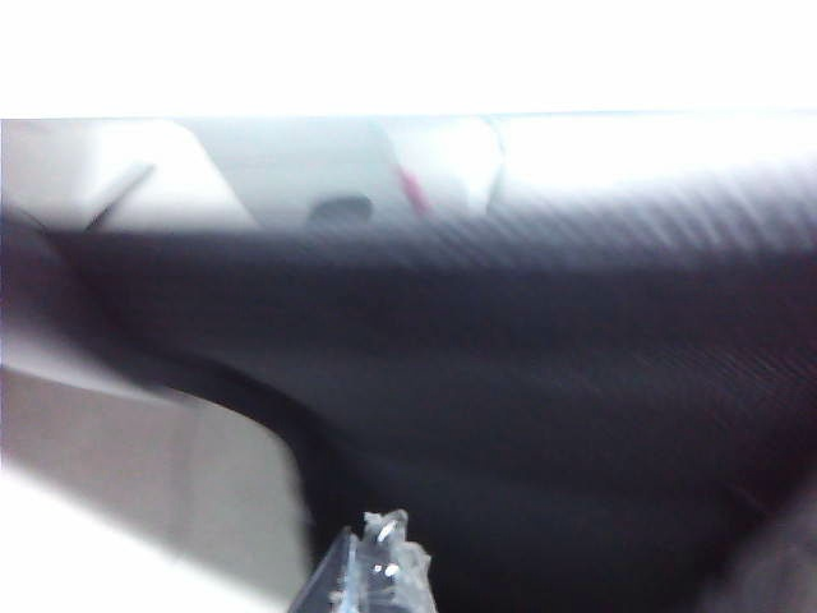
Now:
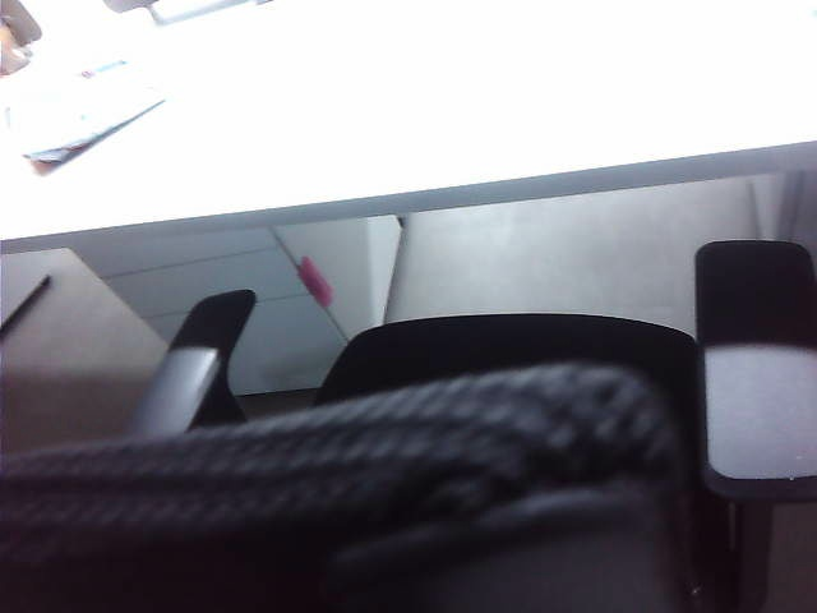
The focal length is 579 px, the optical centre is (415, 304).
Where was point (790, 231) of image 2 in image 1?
out of view
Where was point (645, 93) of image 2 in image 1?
out of view
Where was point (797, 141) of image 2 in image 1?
out of view
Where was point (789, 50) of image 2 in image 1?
out of view
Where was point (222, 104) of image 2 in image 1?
out of view
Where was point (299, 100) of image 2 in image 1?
out of view
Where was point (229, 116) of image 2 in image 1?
out of view
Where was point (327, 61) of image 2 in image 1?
out of view
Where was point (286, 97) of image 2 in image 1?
out of view
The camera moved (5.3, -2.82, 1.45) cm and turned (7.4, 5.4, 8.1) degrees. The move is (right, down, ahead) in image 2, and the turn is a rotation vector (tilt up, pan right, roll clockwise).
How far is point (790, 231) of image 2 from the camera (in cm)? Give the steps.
In image 1: out of view, so can't triangulate
Depth by eye ≈ 99.4 cm
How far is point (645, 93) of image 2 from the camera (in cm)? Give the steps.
In image 1: out of view, so can't triangulate
Depth by eye ≈ 47.7 cm
